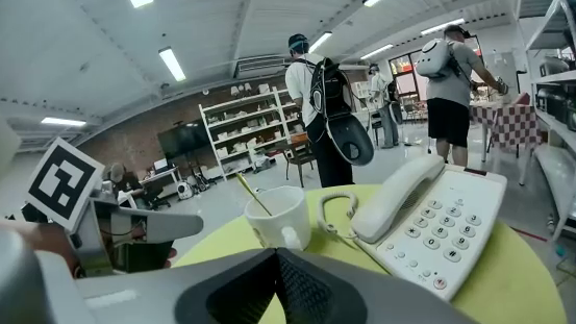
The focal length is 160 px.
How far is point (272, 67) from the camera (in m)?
3.575
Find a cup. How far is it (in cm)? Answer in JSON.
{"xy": [288, 228], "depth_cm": 18.4}
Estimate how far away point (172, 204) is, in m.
3.011
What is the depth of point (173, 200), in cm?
331.4
